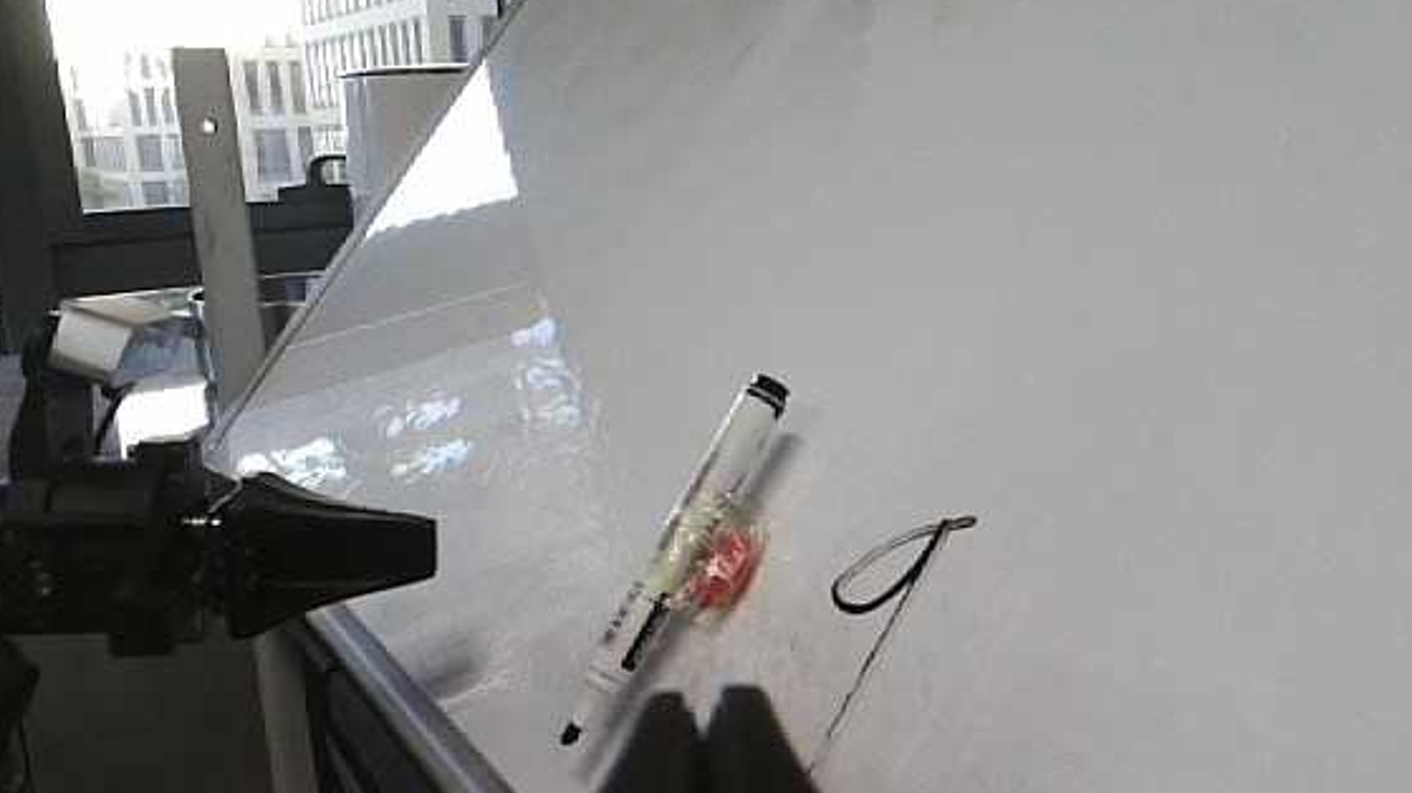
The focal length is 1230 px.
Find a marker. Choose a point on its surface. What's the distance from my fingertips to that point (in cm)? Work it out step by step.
Where the fingertips would meet: at (706, 779), depth ≈ 11.7 cm
Marker: at (635, 627), depth ≈ 39.8 cm
Ahead = object depth - fingertip depth = 39.8 - 11.7 = 28.1 cm
Right of the fingertips ≈ -2.1 cm
Down from the fingertips ≈ 2.8 cm
Straight-line distance = sqrt(ahead^2 + right^2 + down^2) = sqrt(28.1^2 + (-2.1)^2 + 2.8^2) = 28.3 cm
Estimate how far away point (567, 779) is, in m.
0.419
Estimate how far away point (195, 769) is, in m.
1.052
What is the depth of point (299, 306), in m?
0.941
